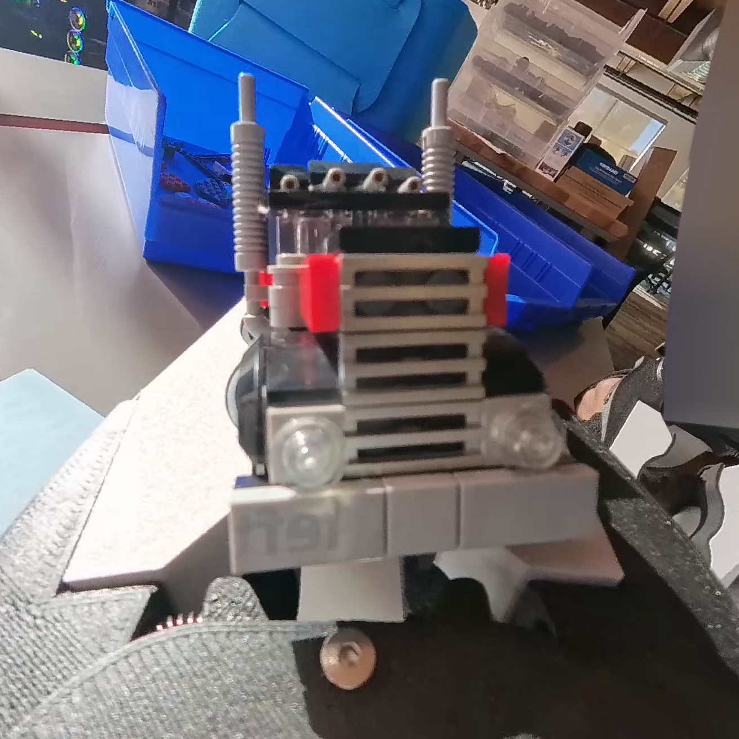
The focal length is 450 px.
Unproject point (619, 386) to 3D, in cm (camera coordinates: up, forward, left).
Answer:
(-0.9, 28.7, -15.1)

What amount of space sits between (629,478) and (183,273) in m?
0.292

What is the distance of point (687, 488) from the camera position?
0.951ft

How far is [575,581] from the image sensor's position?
0.212 ft

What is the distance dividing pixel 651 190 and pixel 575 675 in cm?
190.9

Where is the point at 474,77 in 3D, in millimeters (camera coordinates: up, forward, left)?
(1029, 1564, -362)

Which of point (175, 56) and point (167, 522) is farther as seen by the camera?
point (175, 56)

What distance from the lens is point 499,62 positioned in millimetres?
1546

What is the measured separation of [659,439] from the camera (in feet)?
0.875

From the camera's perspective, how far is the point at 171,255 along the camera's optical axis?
0.289 m

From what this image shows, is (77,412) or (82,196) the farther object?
(82,196)

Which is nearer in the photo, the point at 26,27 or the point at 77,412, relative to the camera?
the point at 77,412

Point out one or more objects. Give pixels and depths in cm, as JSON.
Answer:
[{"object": "lego truck", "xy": [397, 372], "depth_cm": 6.0}]

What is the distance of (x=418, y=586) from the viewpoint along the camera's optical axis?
0.091m

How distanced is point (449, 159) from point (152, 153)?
214 mm

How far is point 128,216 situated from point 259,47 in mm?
379

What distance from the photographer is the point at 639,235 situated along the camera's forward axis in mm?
2055

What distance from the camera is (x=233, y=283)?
0.321m
